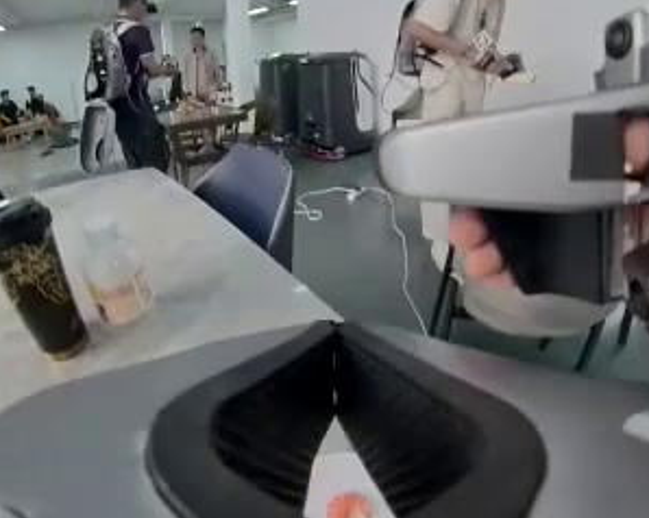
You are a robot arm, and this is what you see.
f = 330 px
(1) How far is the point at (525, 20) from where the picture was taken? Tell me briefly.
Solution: Depth: 172.5 centimeters.
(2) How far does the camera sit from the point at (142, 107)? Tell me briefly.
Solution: Estimated at 162.7 centimeters.
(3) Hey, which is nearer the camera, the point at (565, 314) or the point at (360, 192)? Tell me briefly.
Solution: The point at (565, 314), by the look of it.
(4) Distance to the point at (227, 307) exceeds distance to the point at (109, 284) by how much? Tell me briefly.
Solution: About 8.6 centimeters.
